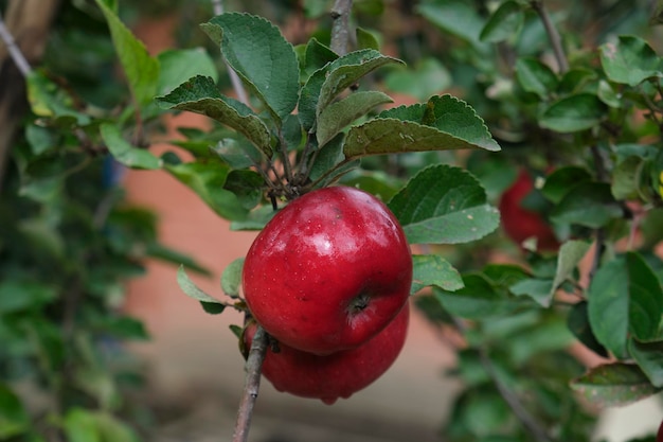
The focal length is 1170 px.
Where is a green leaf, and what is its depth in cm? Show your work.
Location: (420, 129)
Opposite edges: (345, 140), (483, 123)
Apparent size = sqrt((483 - 345)**2 + (140 - 123)**2) = 139 px
Actual size ~ 5.9 cm
Distance = focal length * actual size / apparent size = 1170 * 5.9 / 139 = 49.7 cm
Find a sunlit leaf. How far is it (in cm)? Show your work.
Location: (218, 109)
Opposite edges: (176, 88), (270, 136)
Apparent size = sqrt((270 - 176)**2 + (136 - 88)**2) = 106 px
Actual size ~ 4.6 cm
Distance = focal length * actual size / apparent size = 1170 * 4.6 / 106 = 50.8 cm
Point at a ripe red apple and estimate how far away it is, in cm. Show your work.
Location: (327, 271)
Opposite edges: (262, 324), (393, 216)
Apparent size = sqrt((393 - 262)**2 + (324 - 216)**2) = 170 px
Actual size ~ 7.4 cm
Distance = focal length * actual size / apparent size = 1170 * 7.4 / 170 = 50.9 cm
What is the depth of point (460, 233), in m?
0.58
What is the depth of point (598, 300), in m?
0.66
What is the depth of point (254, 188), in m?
0.57
